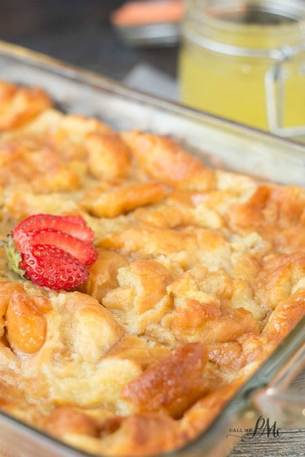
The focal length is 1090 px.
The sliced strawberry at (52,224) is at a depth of 51.9 centimeters.
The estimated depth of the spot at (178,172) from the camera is 59.5 centimeters.
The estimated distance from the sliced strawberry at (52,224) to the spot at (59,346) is 6.8 centimeters.
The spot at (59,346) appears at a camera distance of 47.8 centimeters.
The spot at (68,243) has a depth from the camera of 50.8 centimeters.
